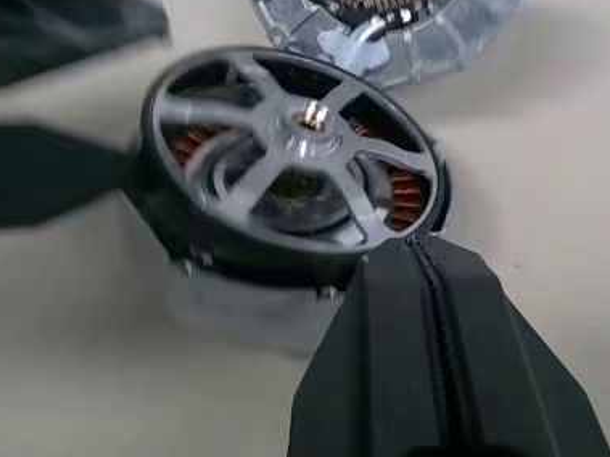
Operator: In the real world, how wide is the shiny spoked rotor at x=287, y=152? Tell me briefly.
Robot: Roughly 87 millimeters.
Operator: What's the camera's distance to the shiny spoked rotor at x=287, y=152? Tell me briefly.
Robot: 179 millimeters, roughly.
